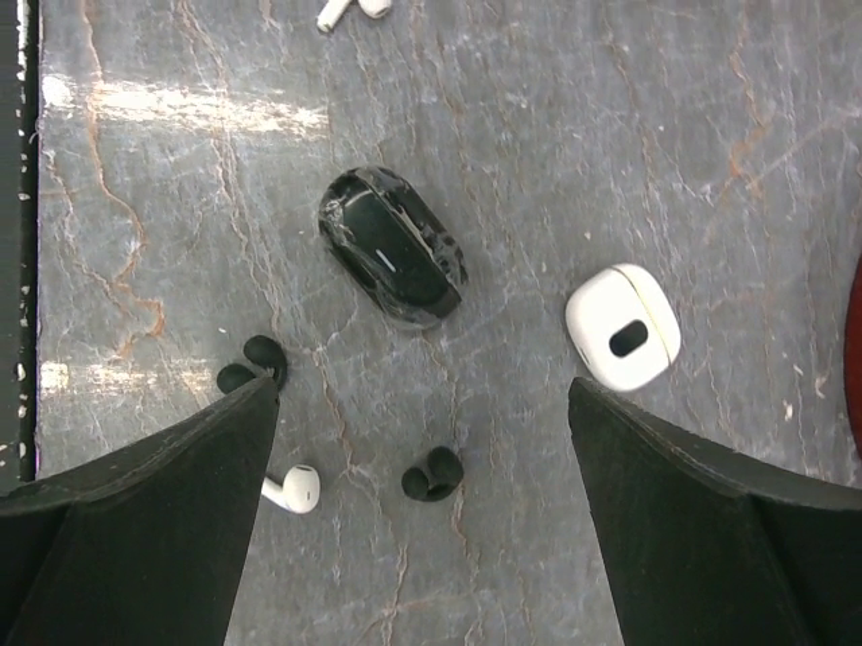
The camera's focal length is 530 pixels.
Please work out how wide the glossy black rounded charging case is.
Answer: ~0.038 m
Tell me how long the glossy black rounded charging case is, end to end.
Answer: ~0.065 m
